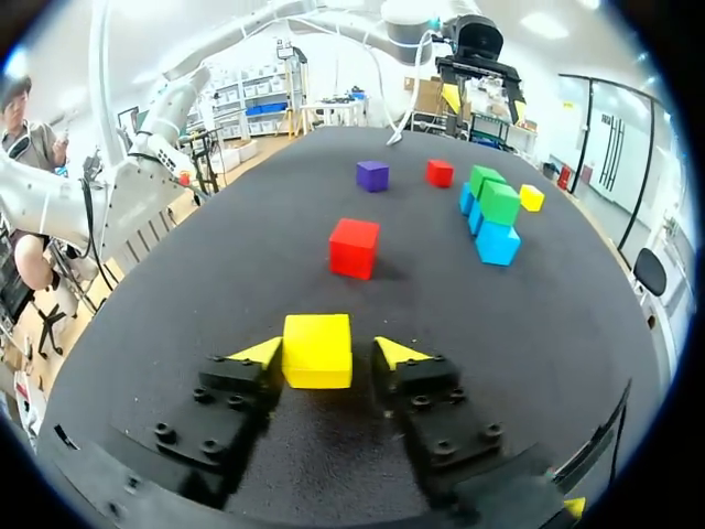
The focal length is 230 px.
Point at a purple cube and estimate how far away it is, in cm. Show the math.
Pixel: (372, 173)
Edges: (357, 176), (388, 176)
Size in pixels = 388 - 357 = 31 px
True size ≈ 3.9 cm
Depth = focal length × true size / size in pixels = 230 × 3.9 / 31 = 28.9 cm
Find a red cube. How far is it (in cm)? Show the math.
Pixel: (354, 237)
Edges: (347, 274), (356, 221)
Size in pixels = √((356 - 347)² + (274 - 221)²) = 54 px
True size ≈ 3.9 cm
Depth = focal length × true size / size in pixels = 230 × 3.9 / 54 = 16.6 cm
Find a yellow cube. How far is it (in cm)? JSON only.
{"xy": [316, 360], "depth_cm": 8.6}
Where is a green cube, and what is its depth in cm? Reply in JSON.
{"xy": [500, 203], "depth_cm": 15.9}
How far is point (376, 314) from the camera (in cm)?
14.4
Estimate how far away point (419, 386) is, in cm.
6.5
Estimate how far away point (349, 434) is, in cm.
8.8
